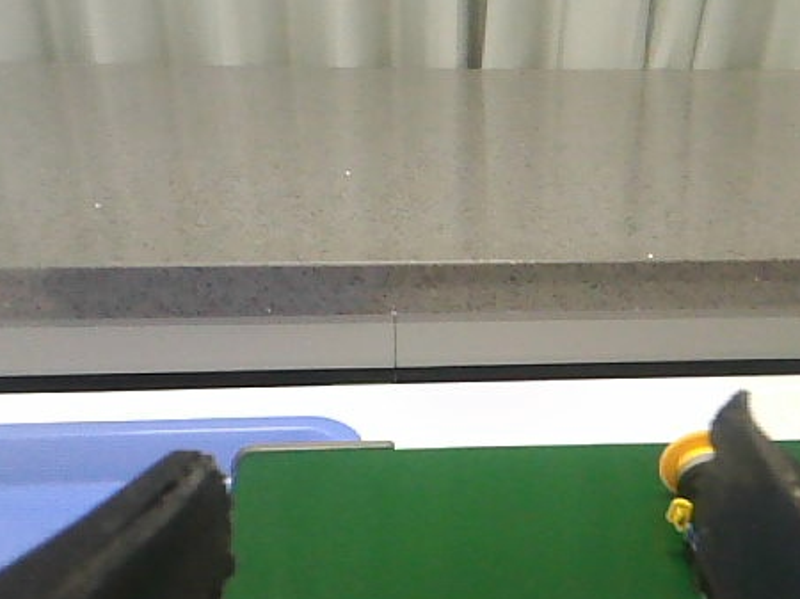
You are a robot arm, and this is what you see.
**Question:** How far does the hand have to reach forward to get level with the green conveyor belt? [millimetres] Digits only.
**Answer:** 202

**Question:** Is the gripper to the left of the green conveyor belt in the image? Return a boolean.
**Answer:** true

